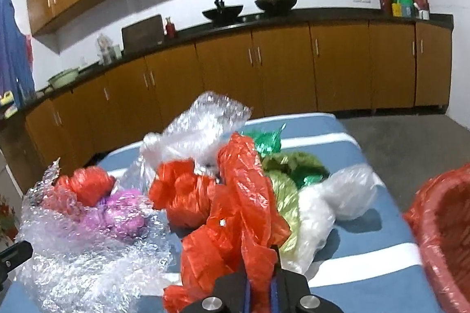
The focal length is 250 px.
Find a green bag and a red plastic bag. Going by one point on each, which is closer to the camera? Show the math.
Green bag: pixel (286, 197), depth ≈ 24.3 cm
Red plastic bag: pixel (180, 191), depth ≈ 26.8 cm
Comparison: 24.3 < 26.8
Answer: green bag
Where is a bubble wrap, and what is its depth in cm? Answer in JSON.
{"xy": [196, 136], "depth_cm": 34.5}
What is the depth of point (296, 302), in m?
0.080
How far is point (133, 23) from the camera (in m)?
1.697
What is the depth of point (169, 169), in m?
0.275
